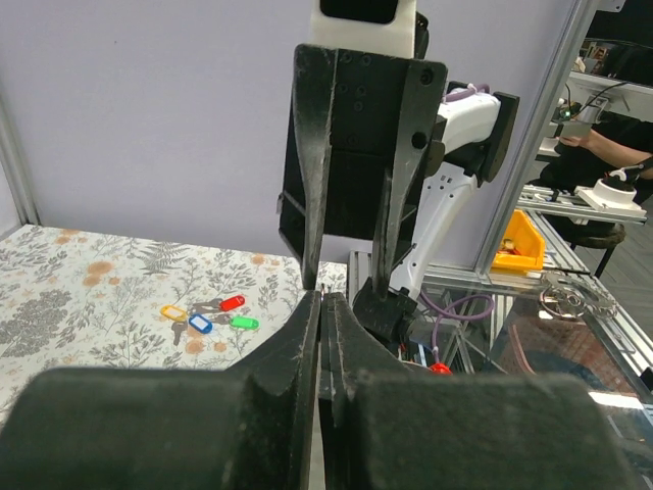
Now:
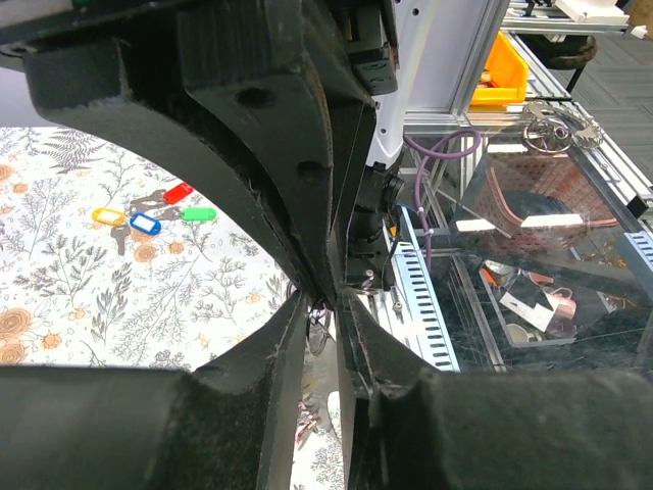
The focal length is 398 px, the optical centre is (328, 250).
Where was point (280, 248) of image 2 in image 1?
moved
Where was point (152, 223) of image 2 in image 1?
[206, 323]
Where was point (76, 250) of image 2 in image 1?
[141, 335]
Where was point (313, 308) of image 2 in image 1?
moved
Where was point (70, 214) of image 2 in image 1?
[145, 307]
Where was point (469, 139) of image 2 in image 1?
[493, 296]
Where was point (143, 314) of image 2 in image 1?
hidden
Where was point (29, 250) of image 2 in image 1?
[107, 329]
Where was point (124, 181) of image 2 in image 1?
[192, 287]
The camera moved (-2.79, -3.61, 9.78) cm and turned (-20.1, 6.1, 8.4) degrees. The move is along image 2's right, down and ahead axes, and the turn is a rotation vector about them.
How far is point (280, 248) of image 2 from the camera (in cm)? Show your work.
Match in image 1: it moved, so can't triangulate
Depth ≈ 12.5 cm
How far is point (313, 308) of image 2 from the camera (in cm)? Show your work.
Match in image 1: it moved, so can't triangulate
Depth ≈ 15.4 cm
